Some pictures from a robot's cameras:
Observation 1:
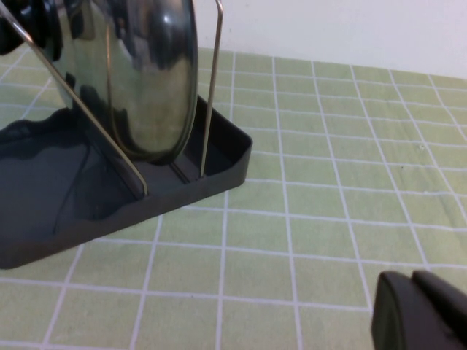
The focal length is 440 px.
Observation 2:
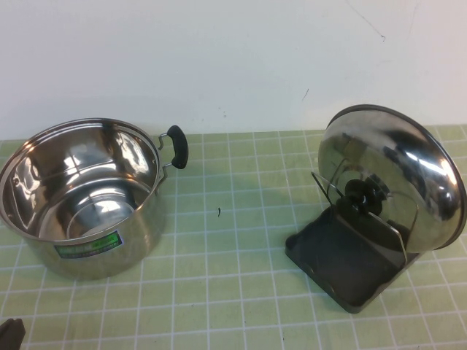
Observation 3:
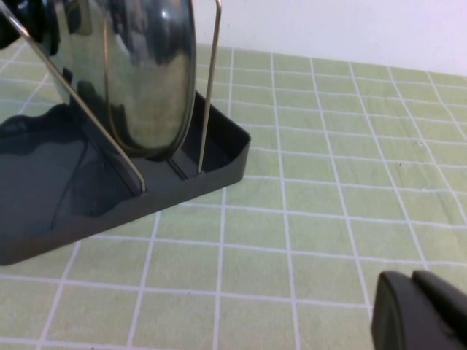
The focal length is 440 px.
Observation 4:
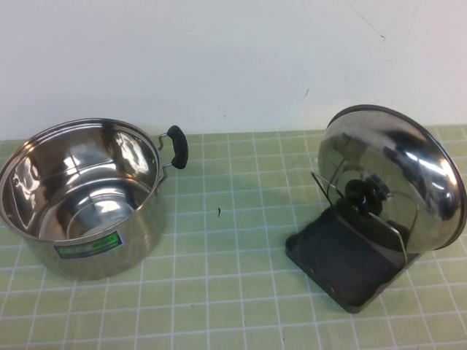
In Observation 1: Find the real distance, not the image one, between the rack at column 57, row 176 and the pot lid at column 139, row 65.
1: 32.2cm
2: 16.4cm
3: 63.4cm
2: 16.4cm
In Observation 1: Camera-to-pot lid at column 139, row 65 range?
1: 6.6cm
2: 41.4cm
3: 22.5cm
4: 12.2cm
3: 22.5cm
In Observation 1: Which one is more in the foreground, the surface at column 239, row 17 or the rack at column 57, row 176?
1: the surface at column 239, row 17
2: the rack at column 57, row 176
2: the rack at column 57, row 176
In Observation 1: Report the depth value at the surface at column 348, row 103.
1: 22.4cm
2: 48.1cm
2: 48.1cm
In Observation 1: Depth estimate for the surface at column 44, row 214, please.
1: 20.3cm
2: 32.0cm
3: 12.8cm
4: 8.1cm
2: 32.0cm
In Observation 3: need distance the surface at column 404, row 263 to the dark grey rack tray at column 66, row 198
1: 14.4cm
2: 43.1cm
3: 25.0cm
3: 25.0cm
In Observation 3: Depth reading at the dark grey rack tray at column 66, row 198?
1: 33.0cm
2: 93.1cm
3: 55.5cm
1: 33.0cm
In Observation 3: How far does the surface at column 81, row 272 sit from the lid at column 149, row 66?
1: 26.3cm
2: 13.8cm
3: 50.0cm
2: 13.8cm
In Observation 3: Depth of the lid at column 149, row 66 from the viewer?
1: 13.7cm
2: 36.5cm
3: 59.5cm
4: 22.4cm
4: 22.4cm
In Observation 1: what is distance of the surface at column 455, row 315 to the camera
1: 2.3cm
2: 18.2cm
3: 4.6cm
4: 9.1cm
4: 9.1cm
